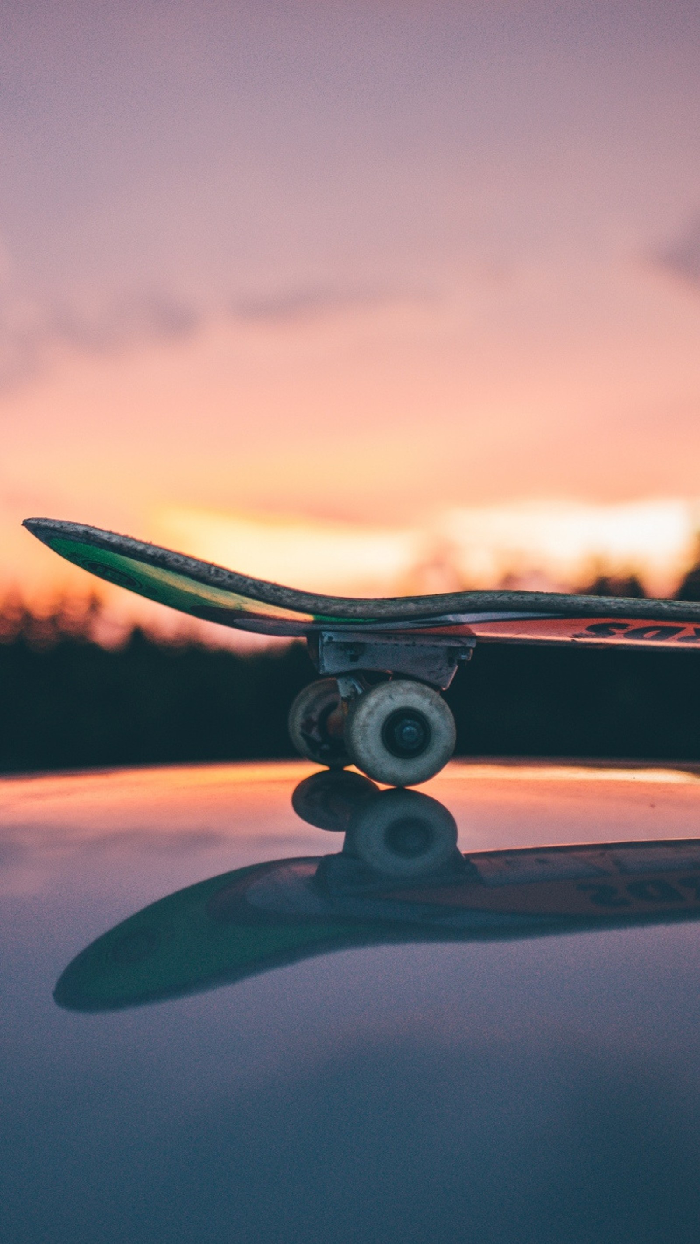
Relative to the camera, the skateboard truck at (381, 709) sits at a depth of 15.7 inches.
